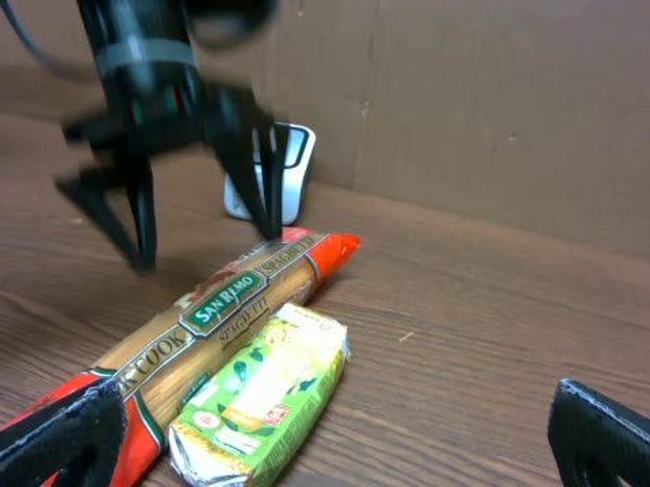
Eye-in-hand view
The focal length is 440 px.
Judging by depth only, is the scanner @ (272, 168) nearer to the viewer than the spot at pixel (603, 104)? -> yep
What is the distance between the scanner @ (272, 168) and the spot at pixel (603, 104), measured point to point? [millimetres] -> ~429 mm
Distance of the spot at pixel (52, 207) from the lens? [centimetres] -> The spot at pixel (52, 207) sits about 50.4 cm away.
